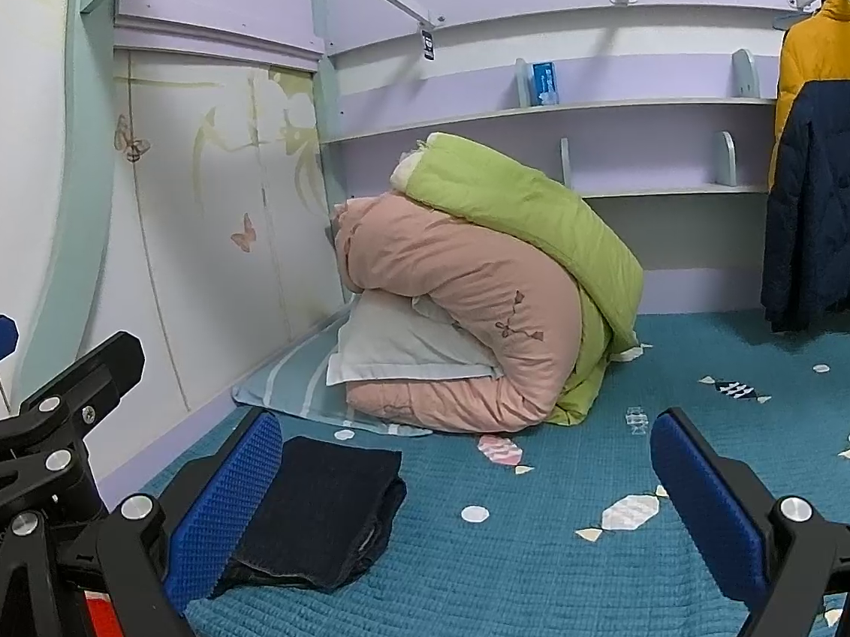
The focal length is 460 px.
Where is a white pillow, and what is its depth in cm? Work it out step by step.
Position in the image: (390, 337)
Opposite edges: (410, 299), (414, 378)
Size in pixels = sqrt((414 - 410)**2 + (378 - 299)**2) = 79 px
True size ~ 16.5 cm
Depth = focal length * true size / size in pixels = 460 * 16.5 / 79 = 96.1 cm
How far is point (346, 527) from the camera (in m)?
0.568
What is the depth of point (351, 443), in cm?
87.4
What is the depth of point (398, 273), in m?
0.902
